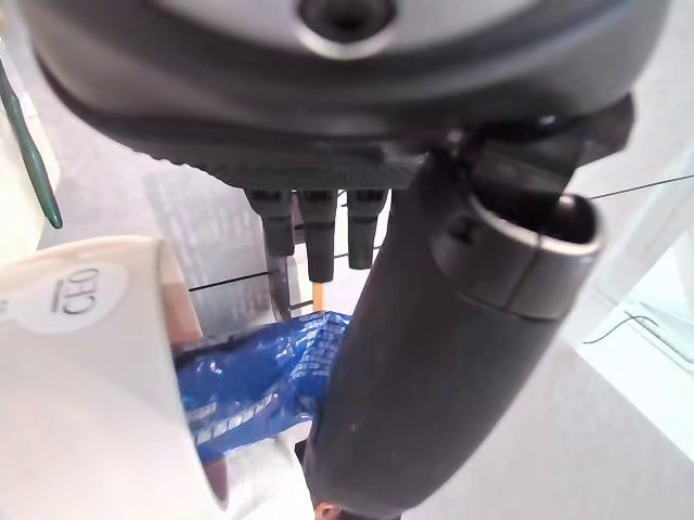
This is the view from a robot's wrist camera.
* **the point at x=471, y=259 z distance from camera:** 6 cm
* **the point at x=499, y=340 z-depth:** 7 cm
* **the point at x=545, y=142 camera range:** 5 cm
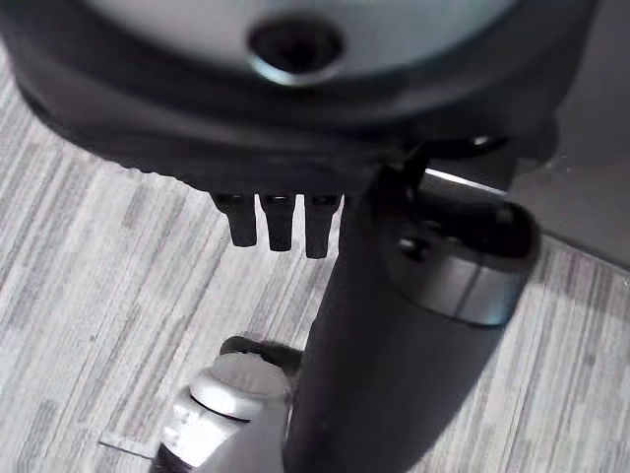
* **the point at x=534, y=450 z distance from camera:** 64 cm
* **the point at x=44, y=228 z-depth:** 53 cm
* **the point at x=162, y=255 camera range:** 55 cm
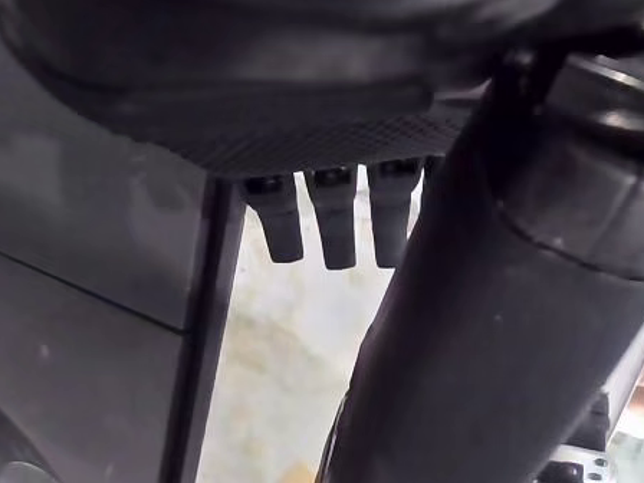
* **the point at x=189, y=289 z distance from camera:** 38 cm
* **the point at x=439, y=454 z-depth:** 6 cm
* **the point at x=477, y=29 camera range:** 4 cm
